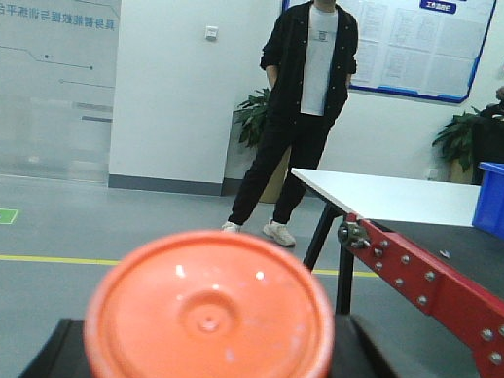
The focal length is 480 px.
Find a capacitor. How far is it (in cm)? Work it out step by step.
Pixel: (208, 336)
Edges: (85, 349), (332, 349)
Span in pixels = 332 - 85 = 247 px
True span ≈ 4.3 cm
Depth = focal length · true span / span in pixels = 480 · 4.3 / 247 = 8.4 cm
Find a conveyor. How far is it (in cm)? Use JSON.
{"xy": [456, 248], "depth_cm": 96.5}
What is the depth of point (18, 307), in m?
2.036
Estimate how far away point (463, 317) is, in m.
0.815
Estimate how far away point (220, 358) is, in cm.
8.1
